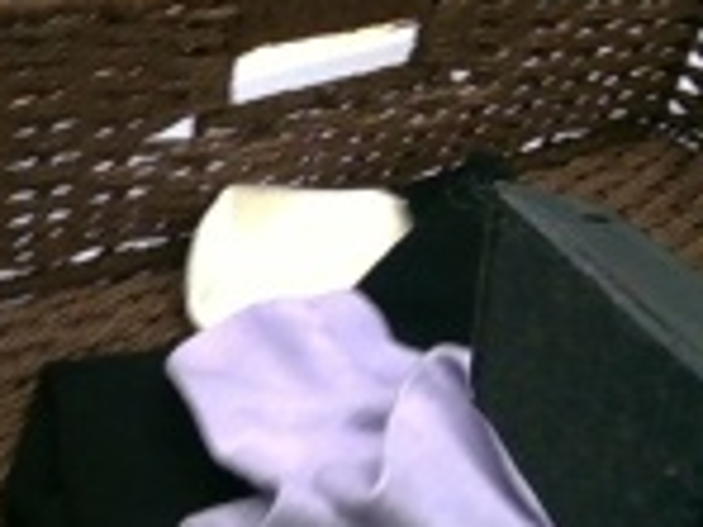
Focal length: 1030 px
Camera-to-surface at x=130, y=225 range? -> 0.354 metres
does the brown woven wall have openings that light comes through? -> Yes, bright light shows through lots of gaps in the weave.
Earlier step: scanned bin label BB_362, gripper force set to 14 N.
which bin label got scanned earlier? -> The scanned bin label was BB_362.
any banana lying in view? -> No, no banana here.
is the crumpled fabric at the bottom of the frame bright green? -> It's not green, the crumpled fabric at the bottom is pale purple.
